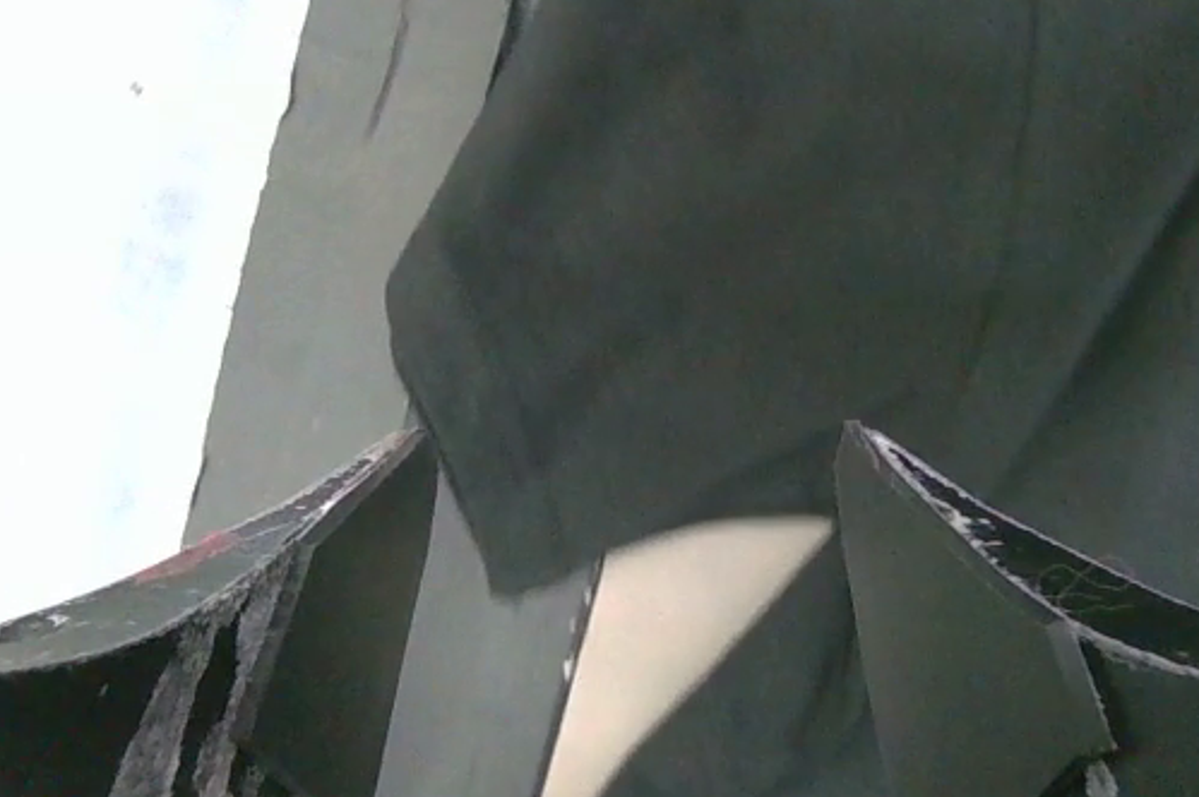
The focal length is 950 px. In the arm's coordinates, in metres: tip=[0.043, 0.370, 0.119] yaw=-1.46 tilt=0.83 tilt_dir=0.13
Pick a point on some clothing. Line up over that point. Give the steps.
Clothing: at (849, 99)
Where the gripper would land: (648, 383)
Offset right in the image ≈ 0.050 m
Offset up in the image ≈ 0.074 m
Image right, in the arm's axes = (cos(yaw), sin(yaw)) = (cos(-1.46), sin(-1.46)) = (0.111, -0.994)
Image up, in the arm's axes = (-sin(yaw), cos(yaw)) = (0.994, 0.111)
Move = offset right × image right + offset up × image up = 0.050 × (0.111, -0.994) + 0.074 × (0.994, 0.111) = (0.079, -0.041) m
New position = tip + move = (0.043, 0.370) + (0.079, -0.041) = (0.122, 0.329) m
Distance to move = √(0.079² + (-0.041)²) = 0.089 m
Lined up already (within 0.02 m)? 0.089 ≥ 0.02, so no
